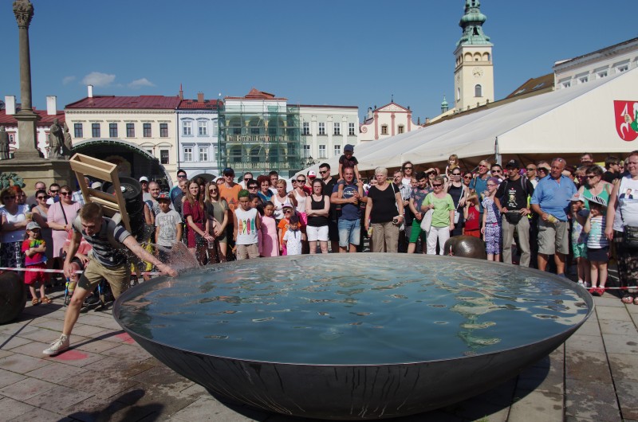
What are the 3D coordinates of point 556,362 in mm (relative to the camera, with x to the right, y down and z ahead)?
(2130, 1364, 4496)

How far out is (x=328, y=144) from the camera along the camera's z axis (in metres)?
72.4

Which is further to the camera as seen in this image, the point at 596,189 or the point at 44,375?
the point at 596,189

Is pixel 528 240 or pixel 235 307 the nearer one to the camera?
pixel 235 307

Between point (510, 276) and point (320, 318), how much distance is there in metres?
2.32

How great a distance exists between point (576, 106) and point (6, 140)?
20.7 metres

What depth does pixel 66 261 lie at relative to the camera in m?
5.53

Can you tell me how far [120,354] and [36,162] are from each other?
14785 millimetres

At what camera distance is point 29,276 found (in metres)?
7.78

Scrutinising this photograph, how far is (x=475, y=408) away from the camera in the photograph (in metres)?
3.58

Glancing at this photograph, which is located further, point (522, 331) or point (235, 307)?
point (235, 307)

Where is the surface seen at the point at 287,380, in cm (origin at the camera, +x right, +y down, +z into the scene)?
(-17, 91, 268)

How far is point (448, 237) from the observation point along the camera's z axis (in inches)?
356

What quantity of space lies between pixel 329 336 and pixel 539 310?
6.07 feet

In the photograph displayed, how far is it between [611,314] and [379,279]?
301 cm

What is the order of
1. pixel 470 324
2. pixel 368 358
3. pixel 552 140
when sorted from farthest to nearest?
pixel 552 140, pixel 470 324, pixel 368 358

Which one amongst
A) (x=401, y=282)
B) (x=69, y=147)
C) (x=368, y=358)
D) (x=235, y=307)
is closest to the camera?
(x=368, y=358)

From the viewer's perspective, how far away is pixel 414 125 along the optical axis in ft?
253

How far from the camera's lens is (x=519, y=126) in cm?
1058

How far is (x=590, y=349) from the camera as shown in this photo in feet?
16.0

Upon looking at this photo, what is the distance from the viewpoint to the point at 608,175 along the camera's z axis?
8.89 metres

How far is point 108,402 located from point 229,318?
3.60 feet

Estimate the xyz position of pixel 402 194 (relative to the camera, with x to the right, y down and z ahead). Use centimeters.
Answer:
(168, -33, 1011)
